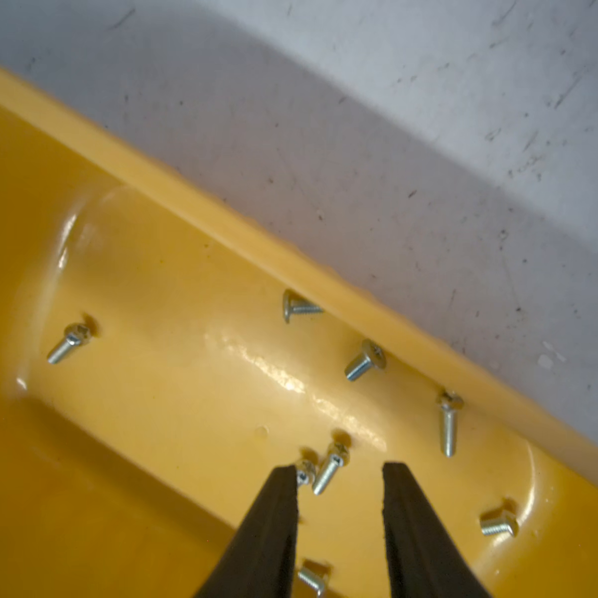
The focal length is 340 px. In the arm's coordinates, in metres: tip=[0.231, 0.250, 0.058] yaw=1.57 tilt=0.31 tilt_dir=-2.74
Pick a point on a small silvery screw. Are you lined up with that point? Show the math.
Small silvery screw: pixel (450, 418)
Going straight down, the gripper lands at: (352, 405)
Offset right in the image ≈ 0.039 m
Offset up in the image ≈ -0.001 m
Image right, in the arm's axes = (cos(yaw), sin(yaw)) = (cos(1.57), sin(1.57)) = (0.001, 1.000)
Image up, in the arm's axes = (-sin(yaw), cos(yaw)) = (-1.000, 0.001)
Move = offset right × image right + offset up × image up = 0.039 × (0.001, 1.000) + (-0.001) × (-1.000, 0.001) = (0.001, 0.039) m
New position = tip + move = (0.231, 0.250) + (0.001, 0.039) = (0.232, 0.289) m
Distance to move = √(0.001² + 0.039²) = 0.039 m
Lined up (within 0.02 m)? 0.039 ≥ 0.02, so no
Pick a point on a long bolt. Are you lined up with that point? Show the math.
Long bolt: pixel (337, 457)
Going straight down, the gripper lands at: (352, 405)
Offset right in the image ≈ -0.005 m
Offset up in the image ≈ -0.021 m
Image right, in the arm's axes = (cos(yaw), sin(yaw)) = (cos(1.57), sin(1.57)) = (0.001, 1.000)
Image up, in the arm's axes = (-sin(yaw), cos(yaw)) = (-1.000, 0.001)
Move = offset right × image right + offset up × image up = -0.005 × (0.001, 1.000) + (-0.021) × (-1.000, 0.001) = (0.021, -0.005) m
New position = tip + move = (0.231, 0.250) + (0.021, -0.005) = (0.252, 0.245) m
Distance to move = √(0.021² + (-0.005)²) = 0.022 m
Lined up (within 0.02 m)? 0.022 ≥ 0.02, so no
